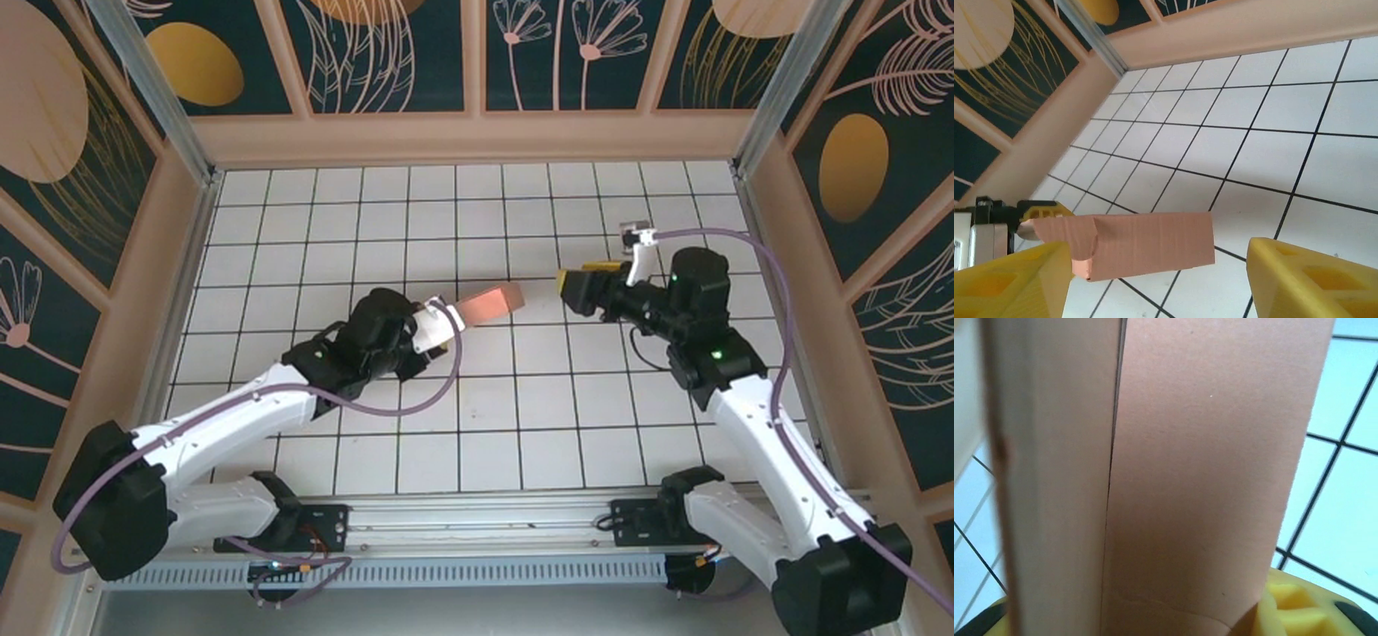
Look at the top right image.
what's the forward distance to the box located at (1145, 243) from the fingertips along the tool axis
about 76mm
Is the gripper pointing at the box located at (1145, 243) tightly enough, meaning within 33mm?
no
